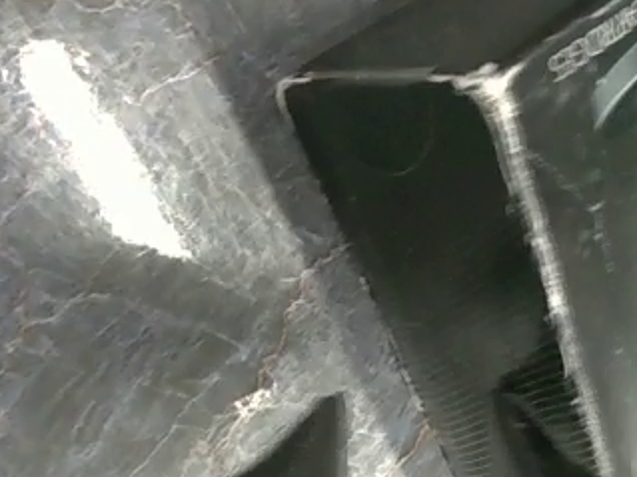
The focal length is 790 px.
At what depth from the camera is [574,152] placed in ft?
0.379

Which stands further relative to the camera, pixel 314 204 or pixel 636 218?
pixel 314 204

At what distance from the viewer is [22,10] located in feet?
0.416

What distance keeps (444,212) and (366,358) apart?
5.4 centimetres

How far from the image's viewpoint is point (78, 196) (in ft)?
0.444

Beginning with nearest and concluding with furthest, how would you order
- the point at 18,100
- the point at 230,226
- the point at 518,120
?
the point at 518,120, the point at 18,100, the point at 230,226

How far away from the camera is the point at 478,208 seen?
12.0 cm

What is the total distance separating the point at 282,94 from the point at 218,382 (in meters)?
0.056

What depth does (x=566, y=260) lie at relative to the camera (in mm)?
118

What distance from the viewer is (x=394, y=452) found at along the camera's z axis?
0.181 m

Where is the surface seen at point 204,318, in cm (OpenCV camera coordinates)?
(-2.1, 1.5, 15.0)

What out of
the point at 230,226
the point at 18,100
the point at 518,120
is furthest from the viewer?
the point at 230,226

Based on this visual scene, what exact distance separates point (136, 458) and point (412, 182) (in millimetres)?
72

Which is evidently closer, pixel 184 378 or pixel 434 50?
pixel 434 50

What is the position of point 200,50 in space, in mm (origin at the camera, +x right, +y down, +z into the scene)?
(-20, -32, 141)

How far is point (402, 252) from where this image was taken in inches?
5.71

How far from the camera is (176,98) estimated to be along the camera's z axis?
0.462ft

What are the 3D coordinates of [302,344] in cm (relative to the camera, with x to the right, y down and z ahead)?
(-0.3, 2.2, 16.2)

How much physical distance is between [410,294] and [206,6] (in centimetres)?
6.2

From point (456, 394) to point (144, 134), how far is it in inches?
3.07

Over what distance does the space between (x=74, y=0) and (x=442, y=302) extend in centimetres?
7.8

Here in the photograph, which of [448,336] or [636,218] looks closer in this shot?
[636,218]

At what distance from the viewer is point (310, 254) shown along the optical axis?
15.9 cm
